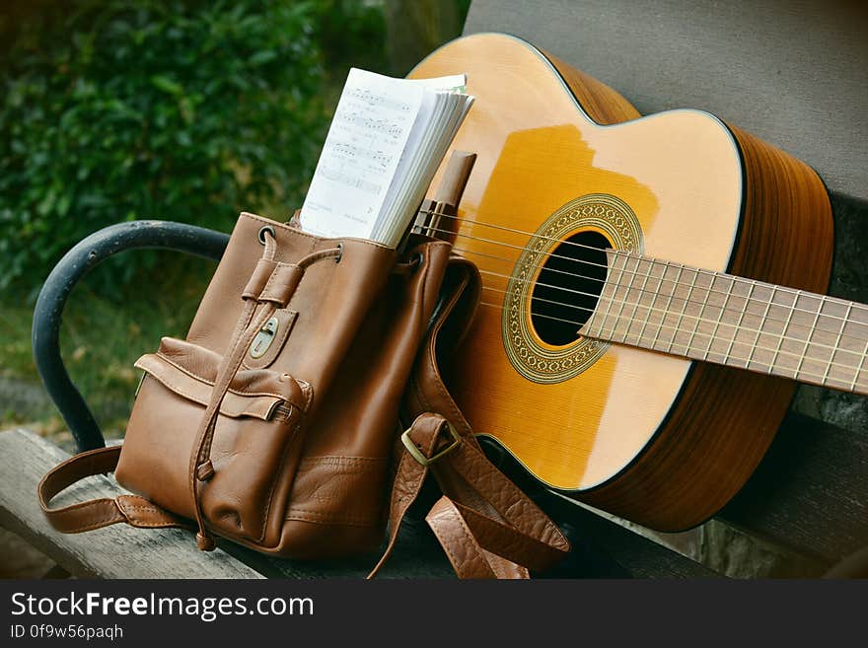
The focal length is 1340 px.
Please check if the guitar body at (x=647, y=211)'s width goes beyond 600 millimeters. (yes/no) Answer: No
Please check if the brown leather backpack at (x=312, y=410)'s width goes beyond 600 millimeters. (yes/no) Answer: No
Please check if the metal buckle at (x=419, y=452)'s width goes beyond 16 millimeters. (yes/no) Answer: Yes
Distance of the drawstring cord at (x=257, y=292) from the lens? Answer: 100.6 centimeters
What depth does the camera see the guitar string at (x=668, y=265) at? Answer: 93.0 centimeters
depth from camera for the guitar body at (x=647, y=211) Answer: 96.3 centimeters
